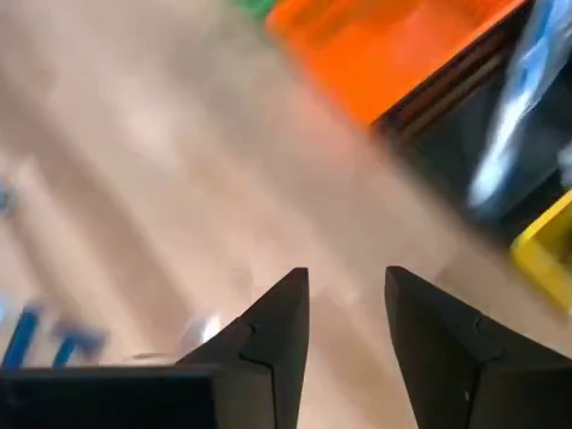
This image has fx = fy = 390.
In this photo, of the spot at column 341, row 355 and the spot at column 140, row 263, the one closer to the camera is the spot at column 341, row 355.
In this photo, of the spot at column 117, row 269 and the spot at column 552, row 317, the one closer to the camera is the spot at column 552, row 317.
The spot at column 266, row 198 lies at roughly 29.2 cm from the camera.
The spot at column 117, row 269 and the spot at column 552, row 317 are 30.4 cm apart.
